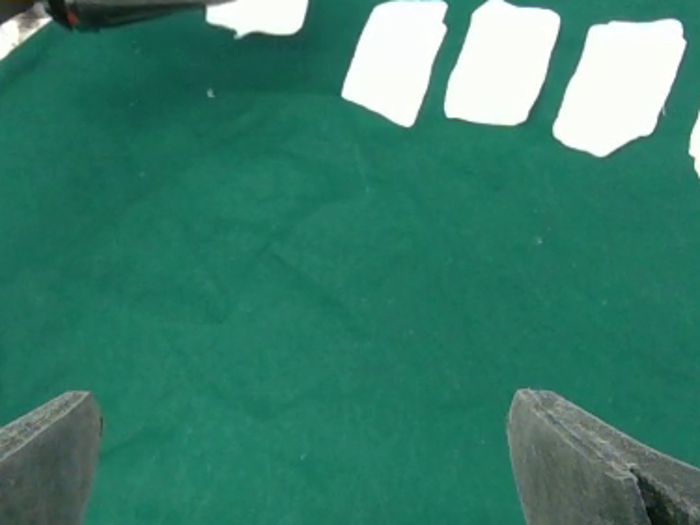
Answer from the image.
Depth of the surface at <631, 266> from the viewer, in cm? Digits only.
35.7
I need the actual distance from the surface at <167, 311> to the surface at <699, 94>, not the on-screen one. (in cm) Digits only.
31.2
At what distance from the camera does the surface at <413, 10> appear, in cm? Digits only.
44.6
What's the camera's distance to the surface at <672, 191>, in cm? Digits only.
36.2
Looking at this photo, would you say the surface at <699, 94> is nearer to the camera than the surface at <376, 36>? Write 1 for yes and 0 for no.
1
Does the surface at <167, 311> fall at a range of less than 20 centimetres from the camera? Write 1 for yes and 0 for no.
0
